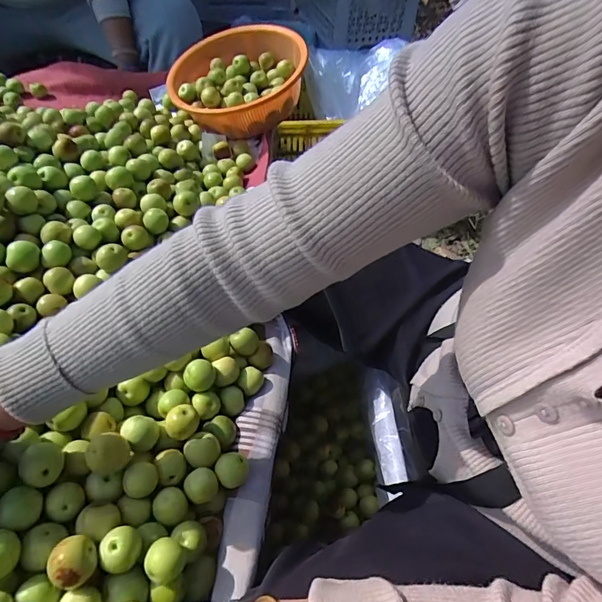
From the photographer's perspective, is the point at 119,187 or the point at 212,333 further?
the point at 119,187

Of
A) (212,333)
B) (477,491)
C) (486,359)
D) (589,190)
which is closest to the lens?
(589,190)

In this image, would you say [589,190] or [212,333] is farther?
[212,333]

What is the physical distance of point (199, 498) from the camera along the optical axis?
15.34 inches

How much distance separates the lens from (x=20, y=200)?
0.54m

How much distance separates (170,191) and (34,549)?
0.47 meters

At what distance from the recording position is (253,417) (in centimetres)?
46.9

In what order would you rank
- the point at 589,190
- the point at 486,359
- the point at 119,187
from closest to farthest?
the point at 589,190 → the point at 486,359 → the point at 119,187

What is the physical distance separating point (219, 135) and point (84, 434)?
582mm

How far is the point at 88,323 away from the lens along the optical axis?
0.29 metres

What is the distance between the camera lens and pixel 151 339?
0.29 meters

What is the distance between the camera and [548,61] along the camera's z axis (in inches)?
6.67

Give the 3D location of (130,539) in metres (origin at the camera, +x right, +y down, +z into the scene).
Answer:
(-0.138, 0.193, 0.339)

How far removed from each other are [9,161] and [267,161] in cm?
38.7

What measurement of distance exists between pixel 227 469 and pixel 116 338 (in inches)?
7.59

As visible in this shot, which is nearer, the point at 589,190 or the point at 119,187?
the point at 589,190

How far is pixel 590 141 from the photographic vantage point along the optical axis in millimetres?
172

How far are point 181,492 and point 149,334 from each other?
18.6 centimetres

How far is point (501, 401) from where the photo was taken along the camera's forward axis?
23.7 cm

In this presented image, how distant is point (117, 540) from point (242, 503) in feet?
0.39

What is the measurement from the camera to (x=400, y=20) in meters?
1.35

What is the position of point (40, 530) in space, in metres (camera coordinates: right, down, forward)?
(-0.212, 0.187, 0.341)

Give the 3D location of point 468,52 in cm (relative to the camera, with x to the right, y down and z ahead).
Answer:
(7.4, -11.0, 18.5)
